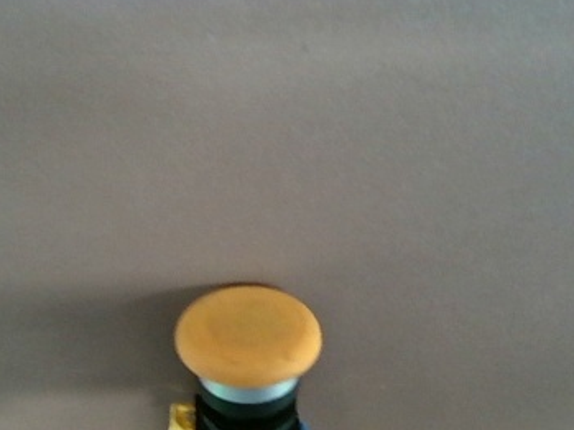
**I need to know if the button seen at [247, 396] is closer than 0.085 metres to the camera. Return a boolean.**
False

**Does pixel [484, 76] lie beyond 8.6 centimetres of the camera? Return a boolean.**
True

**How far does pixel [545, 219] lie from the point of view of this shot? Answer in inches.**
Approximately 7.4 inches

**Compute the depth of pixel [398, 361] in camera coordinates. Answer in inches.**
Approximately 8.0 inches

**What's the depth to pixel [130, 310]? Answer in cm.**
Approximately 18.2 centimetres

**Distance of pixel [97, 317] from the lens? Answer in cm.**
Approximately 18.1 centimetres

